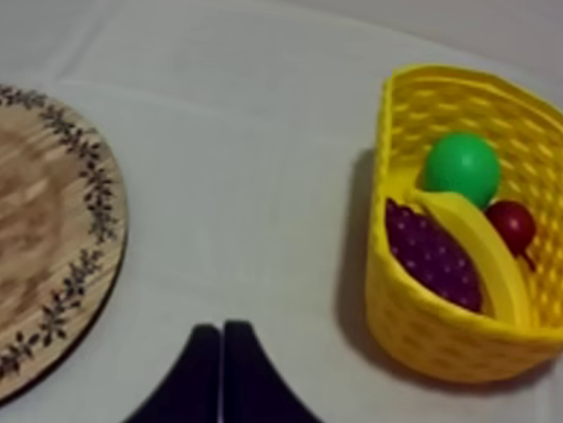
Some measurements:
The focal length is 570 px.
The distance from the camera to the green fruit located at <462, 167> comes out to 40.9cm.
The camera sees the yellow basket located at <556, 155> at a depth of 41.9cm.
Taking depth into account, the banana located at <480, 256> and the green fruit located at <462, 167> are 6.8cm apart.
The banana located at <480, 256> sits 38.9cm from the camera.
